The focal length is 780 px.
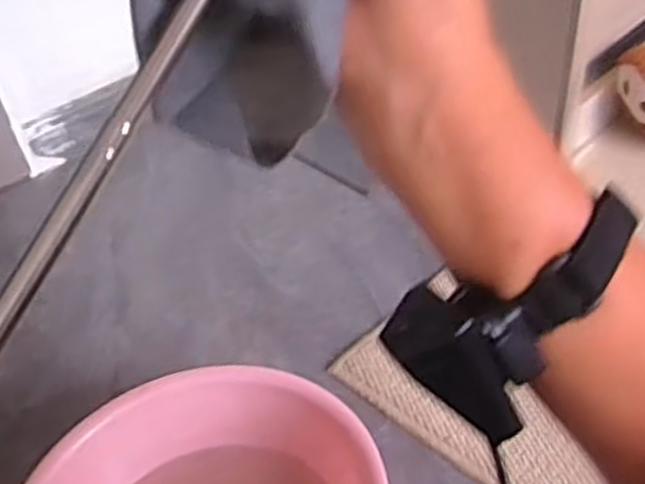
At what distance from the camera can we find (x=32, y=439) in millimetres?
1023

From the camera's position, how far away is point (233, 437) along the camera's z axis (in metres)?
0.895

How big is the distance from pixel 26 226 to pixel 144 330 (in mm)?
313

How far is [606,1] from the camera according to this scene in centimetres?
183.8

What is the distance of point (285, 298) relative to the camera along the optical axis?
121.5 centimetres

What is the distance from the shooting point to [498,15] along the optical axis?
1.112 m

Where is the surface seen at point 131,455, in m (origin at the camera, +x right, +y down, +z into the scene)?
(-0.196, 0.226, 0.881)

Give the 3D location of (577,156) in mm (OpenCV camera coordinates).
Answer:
(425, -143, 1241)

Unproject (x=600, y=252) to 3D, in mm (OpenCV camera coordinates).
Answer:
(106, 4, 283)

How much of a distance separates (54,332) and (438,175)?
3.145 ft

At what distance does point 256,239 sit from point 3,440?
1.561 ft

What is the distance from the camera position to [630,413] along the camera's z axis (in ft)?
0.996

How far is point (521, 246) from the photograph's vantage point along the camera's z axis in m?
0.278

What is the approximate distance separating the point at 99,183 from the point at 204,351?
2.903 ft

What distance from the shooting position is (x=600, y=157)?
1.268 m

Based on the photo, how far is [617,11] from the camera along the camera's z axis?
183.6 centimetres
